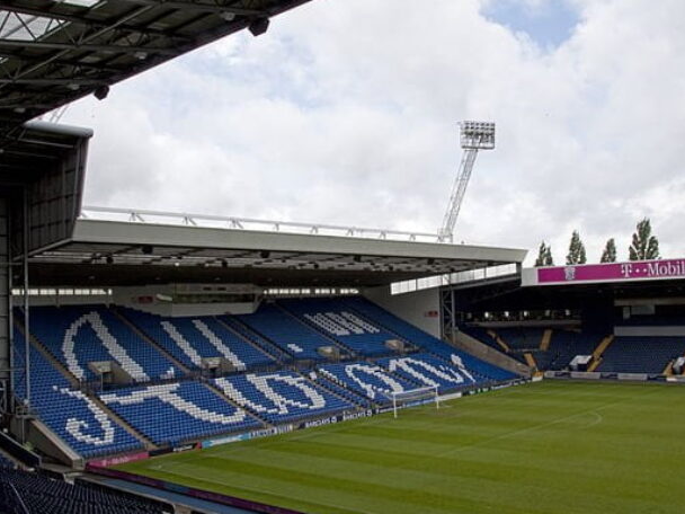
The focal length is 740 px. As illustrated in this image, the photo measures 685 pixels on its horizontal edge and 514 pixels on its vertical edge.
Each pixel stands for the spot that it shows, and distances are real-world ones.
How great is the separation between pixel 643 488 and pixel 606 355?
29800 mm

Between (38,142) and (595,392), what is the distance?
31945 millimetres

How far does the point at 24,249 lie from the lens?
28.3 metres

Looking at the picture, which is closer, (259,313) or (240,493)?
(240,493)

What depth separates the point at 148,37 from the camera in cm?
1343

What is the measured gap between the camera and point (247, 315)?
1818 inches

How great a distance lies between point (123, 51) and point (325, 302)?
1578 inches

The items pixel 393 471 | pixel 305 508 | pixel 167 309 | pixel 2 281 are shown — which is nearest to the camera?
pixel 305 508

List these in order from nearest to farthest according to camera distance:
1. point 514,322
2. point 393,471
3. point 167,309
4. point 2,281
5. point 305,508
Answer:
point 305,508 → point 393,471 → point 2,281 → point 167,309 → point 514,322

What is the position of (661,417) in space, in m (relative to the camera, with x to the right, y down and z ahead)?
(13.84, 6.96, 32.30)

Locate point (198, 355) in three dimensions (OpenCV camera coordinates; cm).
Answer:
(-751, 515, 3854)

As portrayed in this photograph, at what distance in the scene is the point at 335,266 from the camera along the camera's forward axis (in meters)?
41.5

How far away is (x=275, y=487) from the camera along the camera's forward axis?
22734 millimetres

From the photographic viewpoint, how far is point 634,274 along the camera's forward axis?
42788mm

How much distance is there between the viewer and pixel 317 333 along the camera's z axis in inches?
1846

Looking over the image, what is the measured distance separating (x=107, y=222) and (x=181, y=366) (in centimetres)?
1256

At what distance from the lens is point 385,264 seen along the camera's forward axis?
42.9m

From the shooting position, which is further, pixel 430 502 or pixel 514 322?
pixel 514 322

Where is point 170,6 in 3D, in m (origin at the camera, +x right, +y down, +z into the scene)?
(-2.68, -3.91, 11.50)

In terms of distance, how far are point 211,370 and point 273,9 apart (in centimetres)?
2853

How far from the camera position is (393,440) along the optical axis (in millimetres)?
29601

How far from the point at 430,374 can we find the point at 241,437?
16.2m

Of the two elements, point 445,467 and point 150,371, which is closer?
point 445,467
